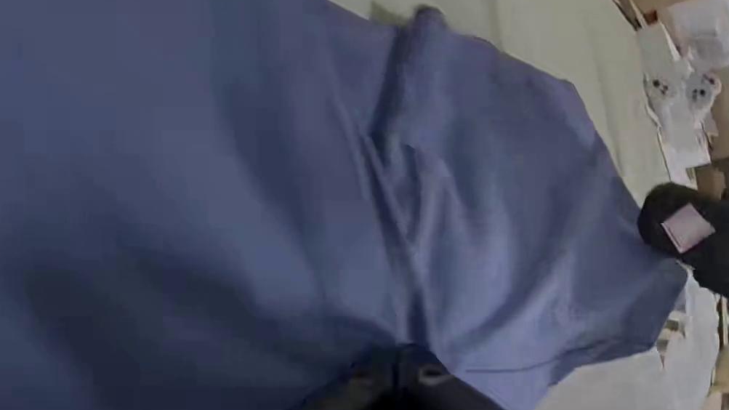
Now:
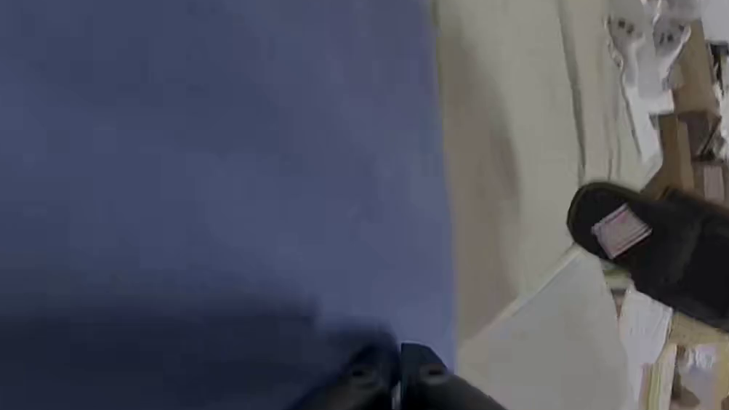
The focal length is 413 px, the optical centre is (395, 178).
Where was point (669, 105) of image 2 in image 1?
[704, 157]
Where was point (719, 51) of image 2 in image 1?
out of view
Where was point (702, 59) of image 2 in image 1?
out of view
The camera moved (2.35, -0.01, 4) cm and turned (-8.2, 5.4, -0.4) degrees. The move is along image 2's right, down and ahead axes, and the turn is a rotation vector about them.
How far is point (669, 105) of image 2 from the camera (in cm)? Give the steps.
Same point in image 1: (704, 157)
Lens distortion: too large to triangulate
Estimated depth ≈ 76.4 cm
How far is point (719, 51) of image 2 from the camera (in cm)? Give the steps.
Same point in image 1: out of view, so can't triangulate
Estimated depth ≈ 178.1 cm
